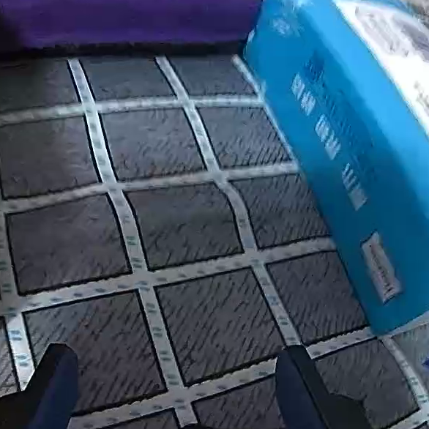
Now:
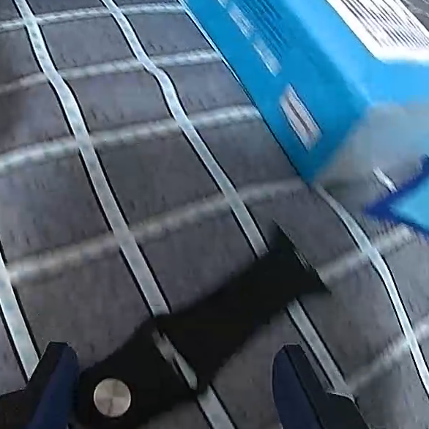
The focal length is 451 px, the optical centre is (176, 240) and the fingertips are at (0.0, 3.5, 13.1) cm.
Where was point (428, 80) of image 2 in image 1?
out of view
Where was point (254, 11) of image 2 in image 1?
[344, 129]
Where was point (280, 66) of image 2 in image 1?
[365, 200]
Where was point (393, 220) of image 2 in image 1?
out of view
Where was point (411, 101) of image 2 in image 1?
out of view
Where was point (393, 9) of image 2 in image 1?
out of view
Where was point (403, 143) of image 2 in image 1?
out of view
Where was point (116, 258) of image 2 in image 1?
[166, 415]
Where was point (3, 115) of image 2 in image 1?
[53, 234]
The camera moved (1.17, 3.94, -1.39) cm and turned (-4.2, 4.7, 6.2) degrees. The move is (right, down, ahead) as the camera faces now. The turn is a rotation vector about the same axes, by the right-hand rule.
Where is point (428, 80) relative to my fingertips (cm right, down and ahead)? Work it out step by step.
Same point in image 1: out of view, so can't triangulate
Depth by eye ≈ 15.0 cm
Right of the camera ≈ 10.0 cm
Down from the camera ≈ -6.4 cm
From the fingertips = (right, down, depth) - fingertips = (10.0, -6.4, 15.0) - (0.0, 3.5, 13.1) = (10.0, -9.9, 1.9) cm
Between the fingers? no
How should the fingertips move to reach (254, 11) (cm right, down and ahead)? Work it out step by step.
Same point in image 1: (344, 129)
Lens distortion: too large to triangulate
Depth by eye ≈ 17.0 cm
Right of the camera ≈ 3.3 cm
Down from the camera ≈ -9.7 cm
From the fingertips = (right, down, depth) - fingertips = (3.3, -9.7, 17.0) - (0.0, 3.5, 13.1) = (3.3, -13.2, 3.9) cm
Between the fingers? no
